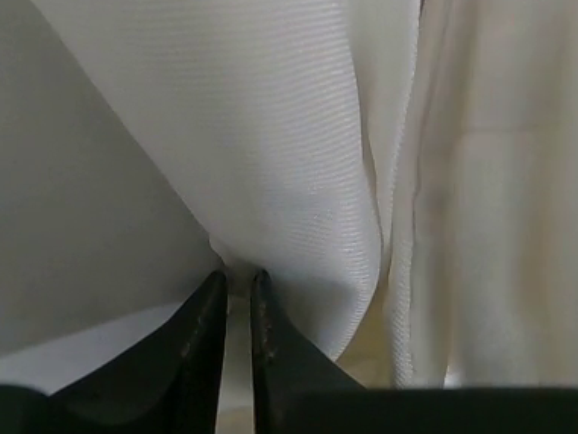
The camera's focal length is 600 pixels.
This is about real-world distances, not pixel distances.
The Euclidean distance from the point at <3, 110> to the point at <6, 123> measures 0.1 inches.
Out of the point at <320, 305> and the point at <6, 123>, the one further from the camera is the point at <320, 305>.
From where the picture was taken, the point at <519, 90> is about 6.1 inches away.
